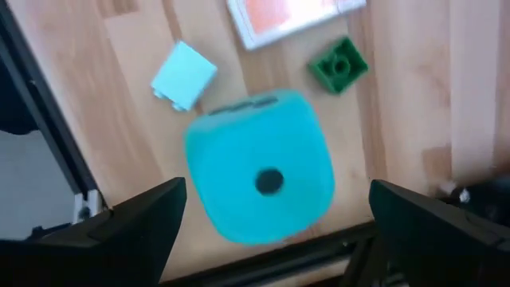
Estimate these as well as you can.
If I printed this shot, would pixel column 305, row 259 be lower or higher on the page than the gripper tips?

Lower.

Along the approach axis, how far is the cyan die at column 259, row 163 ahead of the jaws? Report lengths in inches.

1.3

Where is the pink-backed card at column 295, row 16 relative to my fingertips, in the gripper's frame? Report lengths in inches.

right 0.7, up 3.0, forward 4.1

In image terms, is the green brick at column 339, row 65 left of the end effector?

Nope.

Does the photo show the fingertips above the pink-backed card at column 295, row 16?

Nope.

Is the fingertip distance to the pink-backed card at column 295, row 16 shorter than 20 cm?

Yep.

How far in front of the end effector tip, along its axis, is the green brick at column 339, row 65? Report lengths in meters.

0.111

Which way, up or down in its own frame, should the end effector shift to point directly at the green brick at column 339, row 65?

up

